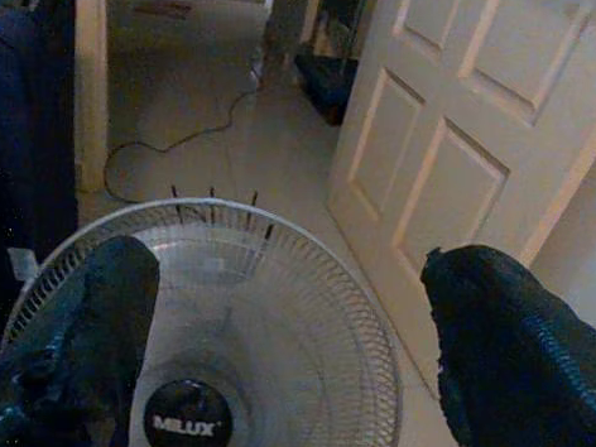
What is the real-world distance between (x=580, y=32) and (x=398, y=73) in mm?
475

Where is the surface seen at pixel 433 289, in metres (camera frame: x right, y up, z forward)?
(0.027, -0.013, 0.104)

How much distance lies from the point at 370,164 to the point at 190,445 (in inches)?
36.60

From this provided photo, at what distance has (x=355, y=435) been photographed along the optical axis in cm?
57.1

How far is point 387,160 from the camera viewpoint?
1.238 m

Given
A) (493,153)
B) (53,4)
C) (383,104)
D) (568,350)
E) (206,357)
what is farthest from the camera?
(383,104)

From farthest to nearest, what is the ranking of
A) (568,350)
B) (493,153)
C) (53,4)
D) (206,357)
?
(493,153) > (53,4) > (206,357) > (568,350)

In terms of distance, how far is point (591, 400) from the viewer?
64mm

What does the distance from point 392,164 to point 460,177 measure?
246 mm

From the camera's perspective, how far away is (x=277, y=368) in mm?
560

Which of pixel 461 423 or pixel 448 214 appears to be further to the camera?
pixel 448 214

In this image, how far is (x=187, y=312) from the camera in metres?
0.546

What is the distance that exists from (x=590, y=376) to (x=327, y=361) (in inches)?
20.47

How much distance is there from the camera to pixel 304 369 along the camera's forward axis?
567 mm

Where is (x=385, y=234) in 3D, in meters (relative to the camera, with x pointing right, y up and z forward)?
(0.205, -0.025, 1.232)

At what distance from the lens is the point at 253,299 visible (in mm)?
554

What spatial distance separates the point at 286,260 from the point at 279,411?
0.164 meters

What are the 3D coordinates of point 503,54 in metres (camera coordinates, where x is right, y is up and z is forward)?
(0.348, 0.287, 0.900)

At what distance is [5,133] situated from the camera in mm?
595

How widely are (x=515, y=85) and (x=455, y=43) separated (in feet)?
0.642

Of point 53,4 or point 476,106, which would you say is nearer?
point 53,4

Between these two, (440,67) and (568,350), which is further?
(440,67)

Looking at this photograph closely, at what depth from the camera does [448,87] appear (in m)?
1.031
